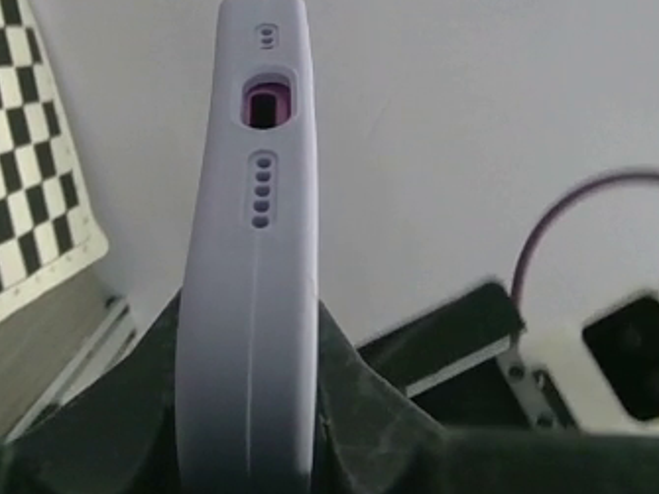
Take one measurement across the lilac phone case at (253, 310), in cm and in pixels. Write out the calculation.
Actual span ≈ 1.4 cm
Endpoints: (179, 308), (317, 312)
Span in the image = √((317 − 179)² + (312 − 308)²) = 138 px
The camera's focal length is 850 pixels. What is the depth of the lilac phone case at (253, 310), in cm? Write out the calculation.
Distance from the camera = focal length × actual span / span in the image = 850 × 1.4 / 138 = 8.6 cm
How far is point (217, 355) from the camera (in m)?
0.082
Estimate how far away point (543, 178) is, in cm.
84.1
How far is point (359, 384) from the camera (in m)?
0.093
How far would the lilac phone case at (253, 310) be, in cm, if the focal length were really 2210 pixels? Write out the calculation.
Distance from the camera = focal length × actual span / span in the image = 2210 × 1.4 / 138 = 22.4 cm
